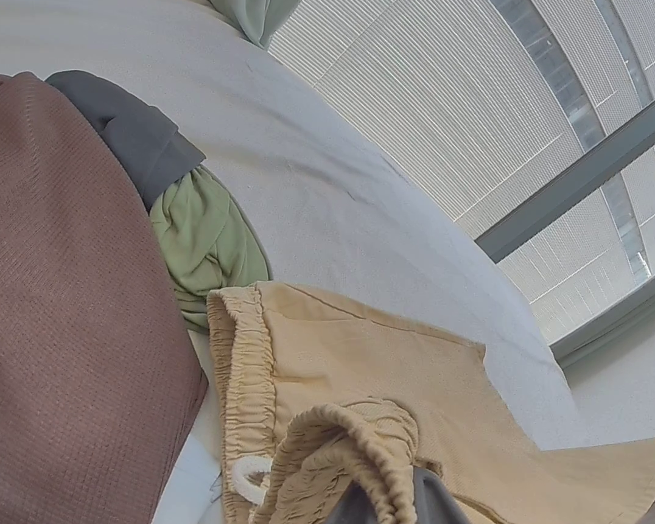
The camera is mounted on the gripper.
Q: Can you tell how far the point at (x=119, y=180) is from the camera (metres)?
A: 0.194 m
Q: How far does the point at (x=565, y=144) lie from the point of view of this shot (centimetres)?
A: 104.8 cm
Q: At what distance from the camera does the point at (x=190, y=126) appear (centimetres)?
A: 35.2 cm
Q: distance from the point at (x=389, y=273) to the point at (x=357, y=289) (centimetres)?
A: 10.8 cm
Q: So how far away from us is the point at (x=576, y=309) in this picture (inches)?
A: 56.5 in
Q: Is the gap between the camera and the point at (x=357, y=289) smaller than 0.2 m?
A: no
